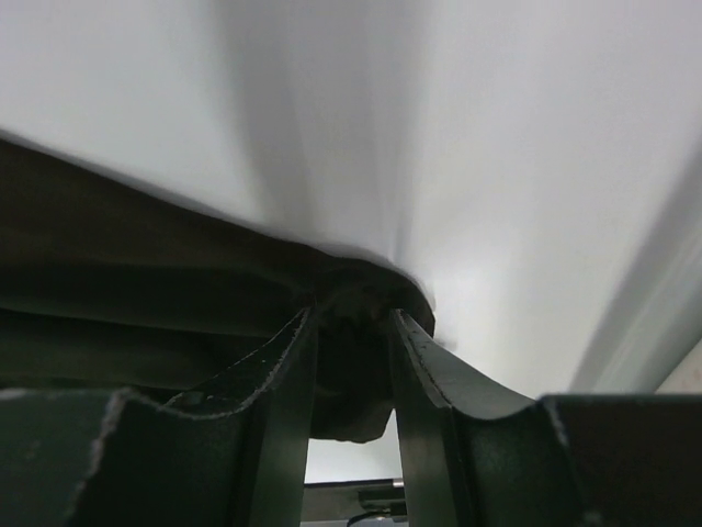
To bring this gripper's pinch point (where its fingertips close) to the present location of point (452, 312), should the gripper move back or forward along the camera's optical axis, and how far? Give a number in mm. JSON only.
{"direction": "forward", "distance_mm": 37}

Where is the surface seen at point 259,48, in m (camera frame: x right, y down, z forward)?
(-0.022, -0.053, 0.103)

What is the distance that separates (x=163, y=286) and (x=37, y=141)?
5.7cm

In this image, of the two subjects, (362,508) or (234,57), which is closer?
(234,57)

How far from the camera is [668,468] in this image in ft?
0.100

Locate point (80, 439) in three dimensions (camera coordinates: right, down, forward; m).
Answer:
(-0.020, 0.013, 0.033)

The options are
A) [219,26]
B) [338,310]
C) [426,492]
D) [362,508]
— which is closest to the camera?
[426,492]

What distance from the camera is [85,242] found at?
137 millimetres

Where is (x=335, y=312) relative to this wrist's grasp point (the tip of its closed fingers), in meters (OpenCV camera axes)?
(-0.005, 0.001, 0.018)

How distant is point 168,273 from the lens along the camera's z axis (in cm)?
14.9

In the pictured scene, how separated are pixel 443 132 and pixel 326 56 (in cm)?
3.8

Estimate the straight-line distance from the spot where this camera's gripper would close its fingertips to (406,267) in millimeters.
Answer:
31

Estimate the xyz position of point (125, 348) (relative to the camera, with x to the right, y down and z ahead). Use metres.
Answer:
(-0.086, 0.031, 0.164)

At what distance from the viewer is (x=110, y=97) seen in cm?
11.3

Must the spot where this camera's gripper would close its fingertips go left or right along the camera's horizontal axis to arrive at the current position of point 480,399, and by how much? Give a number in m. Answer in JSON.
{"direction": "right", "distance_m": 0.023}

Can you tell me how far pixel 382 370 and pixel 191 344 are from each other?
0.258 ft

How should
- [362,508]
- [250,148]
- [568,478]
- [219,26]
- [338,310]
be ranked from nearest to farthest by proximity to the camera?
1. [568,478]
2. [219,26]
3. [250,148]
4. [338,310]
5. [362,508]

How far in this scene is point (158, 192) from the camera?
135mm

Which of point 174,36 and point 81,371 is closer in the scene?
point 174,36

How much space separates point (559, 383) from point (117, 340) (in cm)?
22.1

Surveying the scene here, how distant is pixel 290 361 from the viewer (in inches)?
3.73

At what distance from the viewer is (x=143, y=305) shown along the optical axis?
15.3 centimetres

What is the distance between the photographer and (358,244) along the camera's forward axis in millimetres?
153

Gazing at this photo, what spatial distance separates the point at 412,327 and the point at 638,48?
3.56 inches

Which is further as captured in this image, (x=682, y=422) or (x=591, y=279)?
(x=591, y=279)

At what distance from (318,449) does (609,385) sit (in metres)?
0.197

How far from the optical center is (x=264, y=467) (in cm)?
6.5
